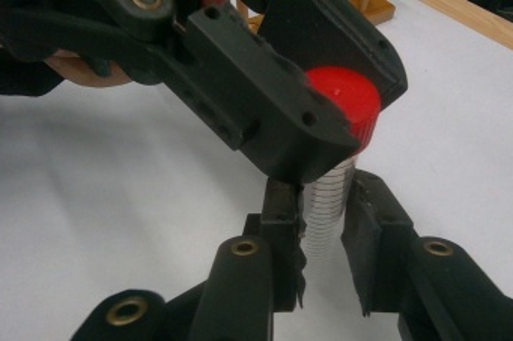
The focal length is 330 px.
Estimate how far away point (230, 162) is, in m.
0.25
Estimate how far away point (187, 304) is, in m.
0.07
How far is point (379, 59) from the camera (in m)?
0.09
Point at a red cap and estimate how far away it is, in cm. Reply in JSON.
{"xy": [340, 83], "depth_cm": 8.3}
